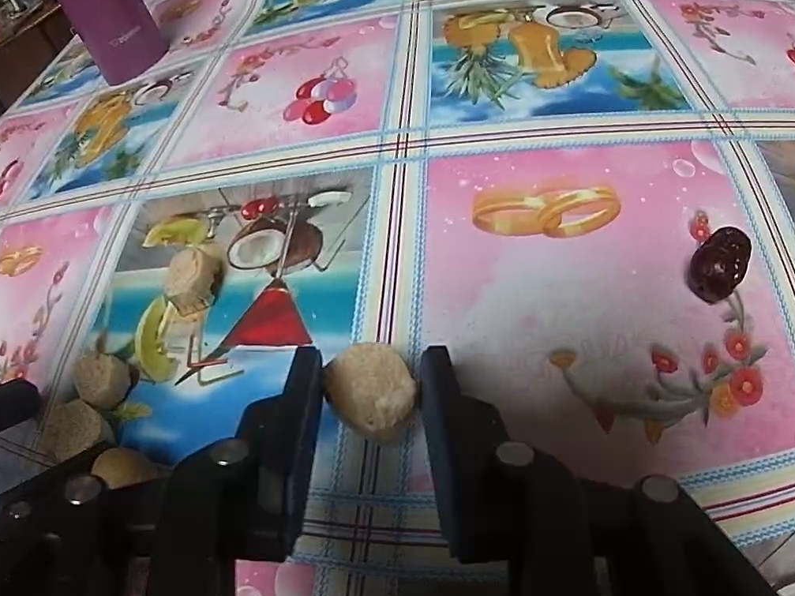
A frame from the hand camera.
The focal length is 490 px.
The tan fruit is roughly 0.027 m across.
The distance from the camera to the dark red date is 0.118 m.
